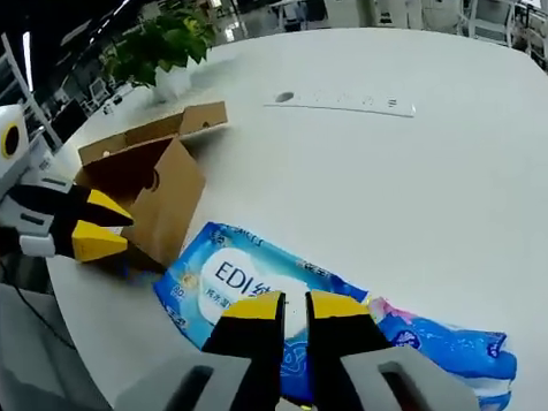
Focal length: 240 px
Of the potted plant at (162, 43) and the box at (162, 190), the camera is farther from the potted plant.
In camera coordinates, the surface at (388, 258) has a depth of 8.2 inches.
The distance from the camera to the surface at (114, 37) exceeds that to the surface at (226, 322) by 151.4 inches.
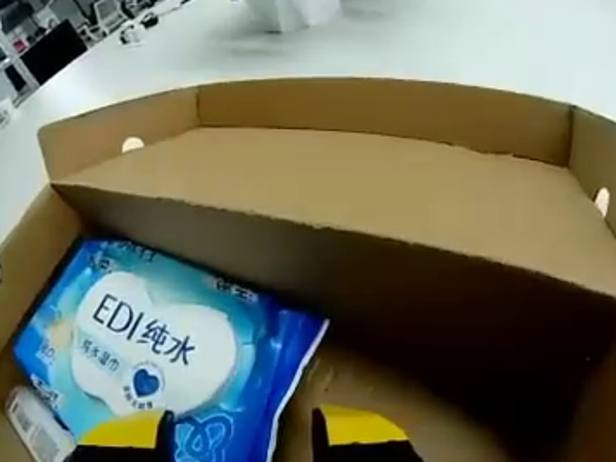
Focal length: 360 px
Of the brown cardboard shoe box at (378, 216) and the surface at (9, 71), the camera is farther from the surface at (9, 71).
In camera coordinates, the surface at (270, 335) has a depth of 6.0 inches.
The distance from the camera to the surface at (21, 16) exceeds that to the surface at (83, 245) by 133.4 inches.
